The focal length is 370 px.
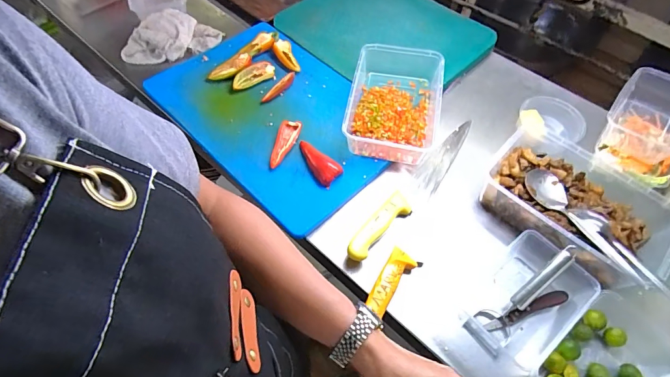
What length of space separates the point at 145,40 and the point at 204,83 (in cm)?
16.2

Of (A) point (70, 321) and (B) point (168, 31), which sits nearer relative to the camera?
(A) point (70, 321)

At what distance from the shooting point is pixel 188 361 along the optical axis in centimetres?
20.0

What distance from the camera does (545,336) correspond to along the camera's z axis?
0.474 meters

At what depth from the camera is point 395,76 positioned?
728mm

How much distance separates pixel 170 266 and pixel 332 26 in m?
0.731

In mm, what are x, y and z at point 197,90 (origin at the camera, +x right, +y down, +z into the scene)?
(-261, -185, 706)

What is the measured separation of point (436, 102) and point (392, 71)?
0.109 meters

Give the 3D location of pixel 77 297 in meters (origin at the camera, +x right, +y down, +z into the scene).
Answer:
(-0.107, 0.045, 0.155)

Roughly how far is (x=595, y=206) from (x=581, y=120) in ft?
0.734

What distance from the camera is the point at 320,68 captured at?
754 mm

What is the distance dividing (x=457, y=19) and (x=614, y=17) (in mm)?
1084

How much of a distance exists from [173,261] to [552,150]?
0.644 m

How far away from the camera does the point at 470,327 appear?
0.505m

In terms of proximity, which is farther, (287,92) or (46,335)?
(287,92)

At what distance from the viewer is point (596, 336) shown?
0.506 metres

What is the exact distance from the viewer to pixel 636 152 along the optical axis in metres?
0.631

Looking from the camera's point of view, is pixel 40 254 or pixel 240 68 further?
pixel 240 68

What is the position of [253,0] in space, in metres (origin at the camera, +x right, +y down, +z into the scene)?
(-0.195, -0.451, 0.898)

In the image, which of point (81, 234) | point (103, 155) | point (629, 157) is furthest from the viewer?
point (629, 157)

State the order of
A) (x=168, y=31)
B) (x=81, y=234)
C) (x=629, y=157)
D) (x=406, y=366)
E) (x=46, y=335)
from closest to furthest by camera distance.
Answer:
(x=46, y=335)
(x=81, y=234)
(x=406, y=366)
(x=629, y=157)
(x=168, y=31)

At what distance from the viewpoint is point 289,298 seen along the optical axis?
1.119 ft

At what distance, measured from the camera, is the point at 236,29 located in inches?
33.48
